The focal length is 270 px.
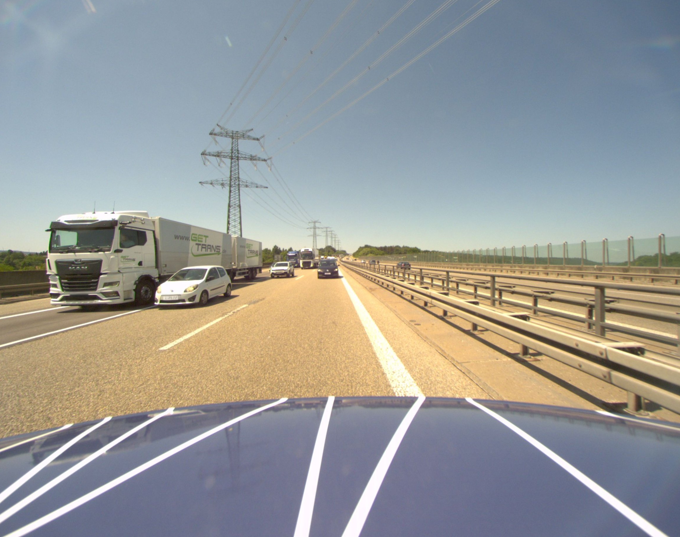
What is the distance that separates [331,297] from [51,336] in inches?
348

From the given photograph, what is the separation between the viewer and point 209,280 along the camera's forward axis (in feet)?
33.2

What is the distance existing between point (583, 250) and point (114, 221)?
1421 inches

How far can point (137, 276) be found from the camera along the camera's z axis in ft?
32.5

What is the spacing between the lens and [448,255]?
57.0m

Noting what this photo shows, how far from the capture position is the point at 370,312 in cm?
858

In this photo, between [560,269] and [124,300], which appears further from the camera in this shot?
[560,269]

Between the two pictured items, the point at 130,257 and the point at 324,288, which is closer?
the point at 130,257

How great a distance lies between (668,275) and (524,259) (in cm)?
1463

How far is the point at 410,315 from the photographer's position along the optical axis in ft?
25.3

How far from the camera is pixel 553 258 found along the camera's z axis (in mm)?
30685

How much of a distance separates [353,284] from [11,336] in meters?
14.9

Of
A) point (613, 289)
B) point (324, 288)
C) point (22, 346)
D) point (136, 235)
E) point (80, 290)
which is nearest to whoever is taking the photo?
point (22, 346)

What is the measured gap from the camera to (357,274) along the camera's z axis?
90.1ft

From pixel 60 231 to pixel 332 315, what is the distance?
976 centimetres

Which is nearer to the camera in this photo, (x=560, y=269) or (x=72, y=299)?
(x=72, y=299)

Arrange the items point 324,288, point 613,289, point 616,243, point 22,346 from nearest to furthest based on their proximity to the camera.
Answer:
point 22,346, point 324,288, point 613,289, point 616,243

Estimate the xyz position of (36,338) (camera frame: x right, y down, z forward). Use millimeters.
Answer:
(-7341, 1698, 6257)

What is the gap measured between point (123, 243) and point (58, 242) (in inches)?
71.6

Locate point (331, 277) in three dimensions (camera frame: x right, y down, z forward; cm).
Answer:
(-73, 72, 2174)

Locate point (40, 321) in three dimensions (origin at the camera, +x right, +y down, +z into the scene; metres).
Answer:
(-9.47, 1.68, 8.18)

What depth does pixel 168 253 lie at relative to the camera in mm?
11705

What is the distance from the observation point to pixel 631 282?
21.8m
